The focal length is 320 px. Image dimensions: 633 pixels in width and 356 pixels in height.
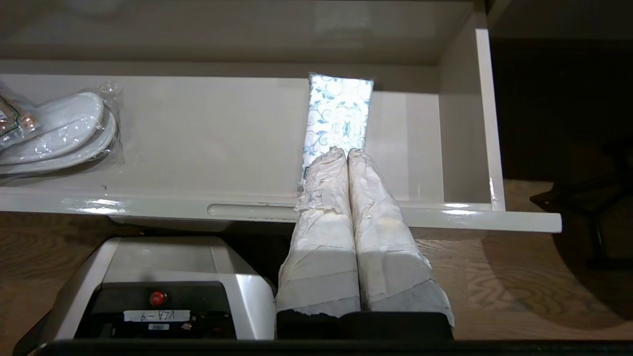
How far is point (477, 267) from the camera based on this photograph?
2.885 ft

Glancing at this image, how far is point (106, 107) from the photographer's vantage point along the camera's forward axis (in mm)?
545

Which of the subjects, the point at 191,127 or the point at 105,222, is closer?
the point at 191,127

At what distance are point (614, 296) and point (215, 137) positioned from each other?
3.738 ft

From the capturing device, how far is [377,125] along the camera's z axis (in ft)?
1.79

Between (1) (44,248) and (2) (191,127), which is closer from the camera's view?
(2) (191,127)

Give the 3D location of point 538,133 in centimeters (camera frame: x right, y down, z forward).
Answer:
(69.2, -14.1, 97.0)

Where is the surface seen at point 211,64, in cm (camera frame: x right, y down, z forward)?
(-19.4, -21.3, 58.4)

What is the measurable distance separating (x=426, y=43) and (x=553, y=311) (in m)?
0.83

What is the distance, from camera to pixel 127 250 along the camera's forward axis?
25.53 inches

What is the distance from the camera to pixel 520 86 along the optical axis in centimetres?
101.1

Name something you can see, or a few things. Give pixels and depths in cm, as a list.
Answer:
- inverted handwritten label [156, 316]: 61.9 cm

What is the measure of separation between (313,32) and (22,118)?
0.47 metres

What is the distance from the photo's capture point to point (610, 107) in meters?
0.99

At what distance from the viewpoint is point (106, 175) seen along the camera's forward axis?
0.54 m

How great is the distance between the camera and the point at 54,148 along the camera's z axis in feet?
1.67

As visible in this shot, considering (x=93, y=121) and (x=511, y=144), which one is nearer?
(x=93, y=121)

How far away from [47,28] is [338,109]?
48.2 centimetres
